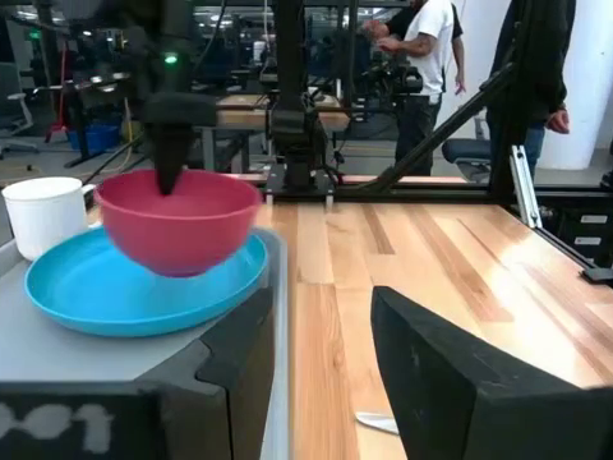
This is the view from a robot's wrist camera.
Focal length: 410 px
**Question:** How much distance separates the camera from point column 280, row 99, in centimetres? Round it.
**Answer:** 68 cm.

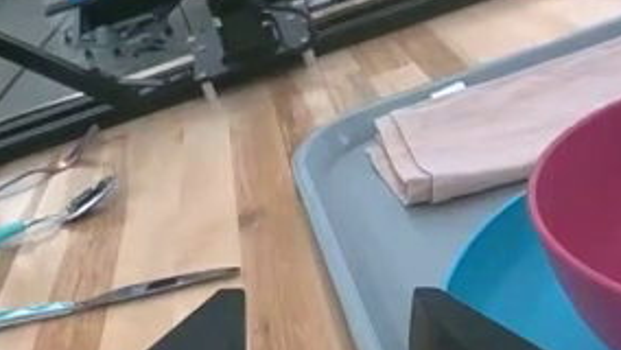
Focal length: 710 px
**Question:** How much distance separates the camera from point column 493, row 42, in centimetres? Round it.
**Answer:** 64 cm.

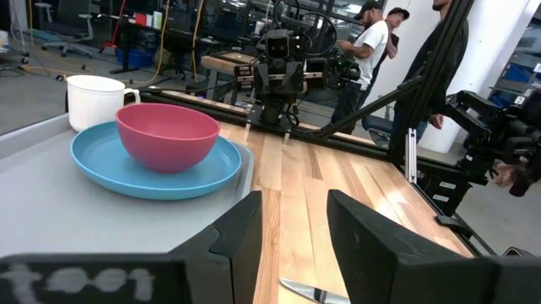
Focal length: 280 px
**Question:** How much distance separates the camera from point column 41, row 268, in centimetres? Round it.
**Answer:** 3 cm.

